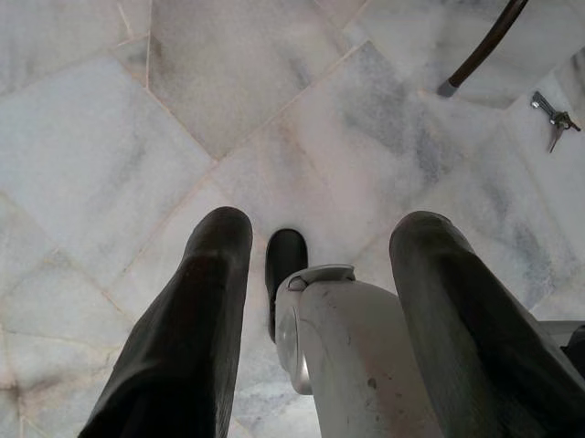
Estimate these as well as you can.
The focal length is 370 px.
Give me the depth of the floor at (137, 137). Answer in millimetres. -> 626
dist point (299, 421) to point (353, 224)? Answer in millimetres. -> 354
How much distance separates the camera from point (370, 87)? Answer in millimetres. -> 649
